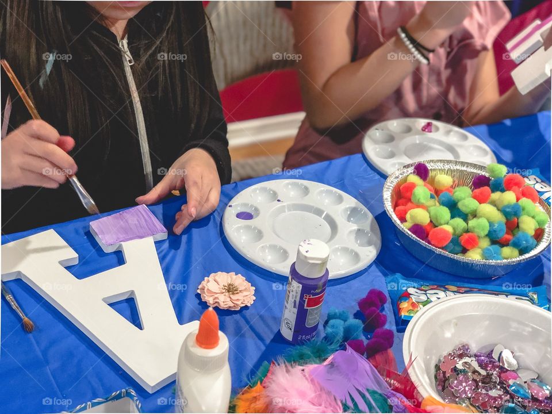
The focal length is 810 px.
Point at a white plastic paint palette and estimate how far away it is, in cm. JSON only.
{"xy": [297, 221], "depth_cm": 80.6}
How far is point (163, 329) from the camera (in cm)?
68.8
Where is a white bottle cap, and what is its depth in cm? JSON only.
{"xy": [312, 258], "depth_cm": 63.4}
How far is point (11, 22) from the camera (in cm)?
76.2
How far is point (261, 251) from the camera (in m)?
0.76
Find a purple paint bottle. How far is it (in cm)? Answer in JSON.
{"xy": [305, 291], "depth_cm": 64.9}
